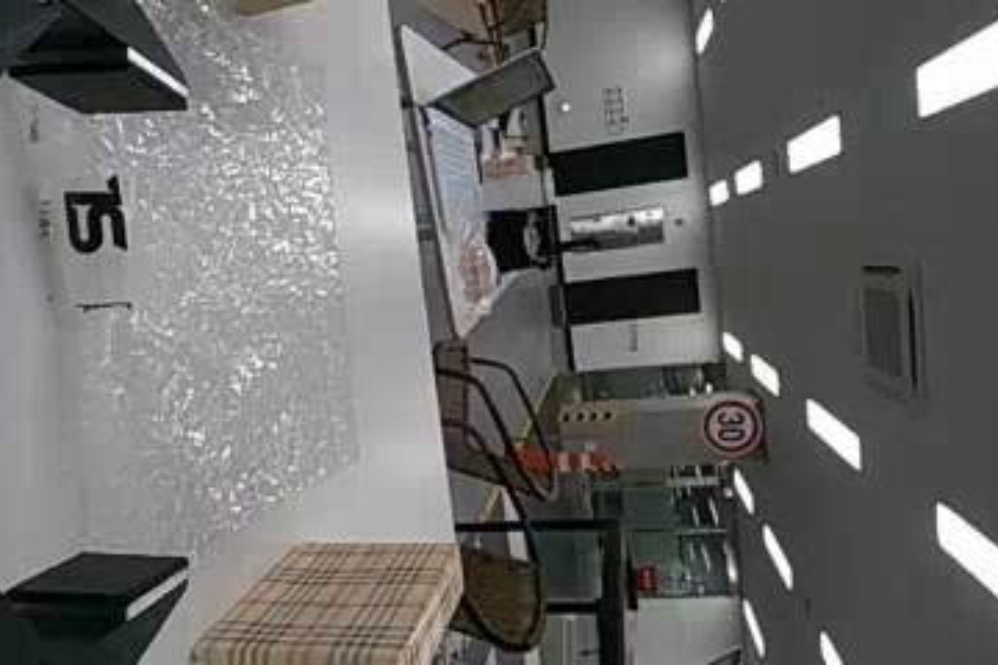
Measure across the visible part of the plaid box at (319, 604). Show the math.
True size ≈ 11.6 cm
Edges: (237, 604), (456, 604)
Apparent size = 456 - 237 = 219 px
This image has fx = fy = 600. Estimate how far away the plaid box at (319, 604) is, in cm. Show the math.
Depth = focal length · true size / apparent size = 600 · 11.6 / 219 = 31.8 cm
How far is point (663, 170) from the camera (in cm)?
995.9
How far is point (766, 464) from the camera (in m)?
7.620
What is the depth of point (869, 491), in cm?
447.2
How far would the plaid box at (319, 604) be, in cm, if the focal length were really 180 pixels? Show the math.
Depth = focal length · true size / apparent size = 180 · 11.6 / 219 = 9.5 cm
